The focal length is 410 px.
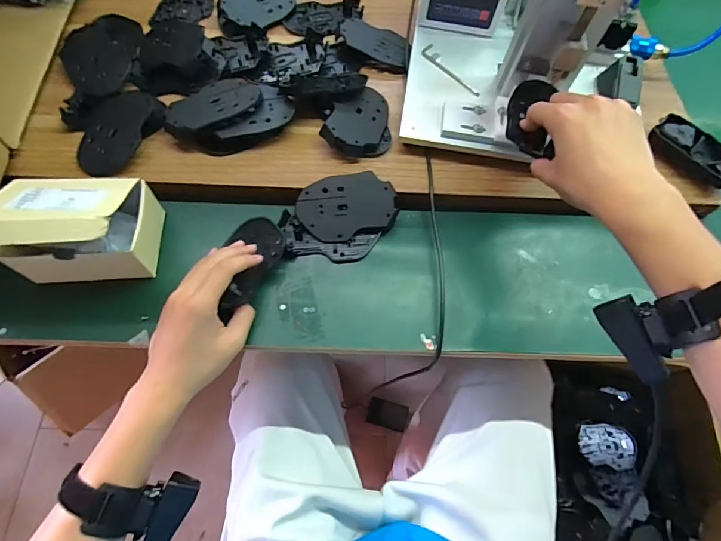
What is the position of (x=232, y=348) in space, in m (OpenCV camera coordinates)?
(-0.126, 0.076, 0.399)

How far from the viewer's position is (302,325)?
434mm

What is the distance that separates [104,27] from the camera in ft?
1.794

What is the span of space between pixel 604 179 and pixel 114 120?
0.512 metres

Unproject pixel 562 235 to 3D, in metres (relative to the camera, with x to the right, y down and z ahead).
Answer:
(0.246, -0.042, 0.499)

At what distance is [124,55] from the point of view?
1.733 feet

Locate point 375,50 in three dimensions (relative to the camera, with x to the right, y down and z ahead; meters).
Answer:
(0.020, -0.299, 0.557)

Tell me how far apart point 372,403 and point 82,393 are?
691 millimetres

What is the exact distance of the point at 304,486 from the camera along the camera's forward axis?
493 millimetres

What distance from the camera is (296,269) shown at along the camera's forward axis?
463 millimetres

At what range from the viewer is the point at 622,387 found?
0.838m

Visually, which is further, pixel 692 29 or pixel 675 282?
pixel 692 29

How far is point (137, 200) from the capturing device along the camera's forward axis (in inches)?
16.27

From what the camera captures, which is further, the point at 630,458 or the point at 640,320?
the point at 630,458

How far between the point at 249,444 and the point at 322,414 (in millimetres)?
103

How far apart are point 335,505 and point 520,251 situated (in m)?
0.374

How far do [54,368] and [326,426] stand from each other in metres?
0.744

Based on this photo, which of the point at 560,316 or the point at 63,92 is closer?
the point at 560,316

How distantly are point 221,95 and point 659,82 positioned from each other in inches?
23.75

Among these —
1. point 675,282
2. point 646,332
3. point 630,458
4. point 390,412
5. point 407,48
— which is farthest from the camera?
point 390,412

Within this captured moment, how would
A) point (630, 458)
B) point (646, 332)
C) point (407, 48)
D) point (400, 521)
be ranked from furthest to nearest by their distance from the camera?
point (630, 458) → point (407, 48) → point (400, 521) → point (646, 332)

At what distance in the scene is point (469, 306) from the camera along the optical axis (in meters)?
0.464

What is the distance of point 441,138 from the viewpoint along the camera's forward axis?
1.595ft
